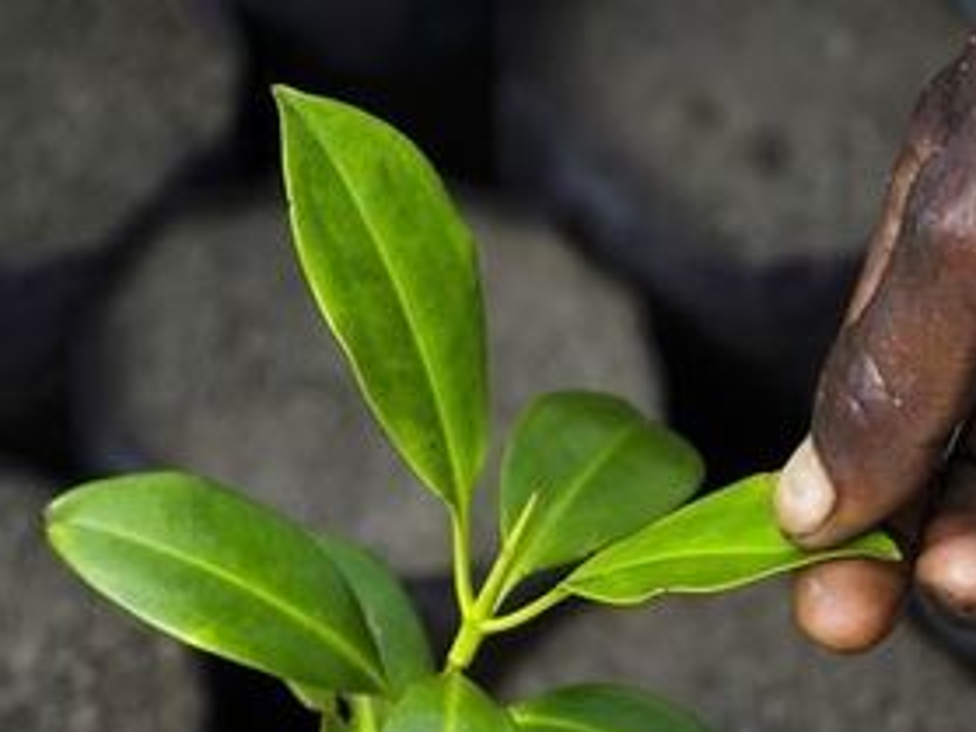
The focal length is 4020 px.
### Distance, the small sprout at pixel [376, 635] to the broad green leaf at pixel [393, 281]?
6.8cm

### Would you say the small sprout sits under 120cm away from the camera?
yes

### From point [173, 670], how far is point [788, 698]?
12.6cm

### Guess how far the broad green leaf at pixel [393, 281] is from the lens.
57.6cm

### Quick one: depth of point [211, 89]?
87.1cm

### Let me check the distance from point [211, 89] to point [540, 344].
9.7cm

### Let me know whether point [788, 698] is farther from the camera than 110cm.
no

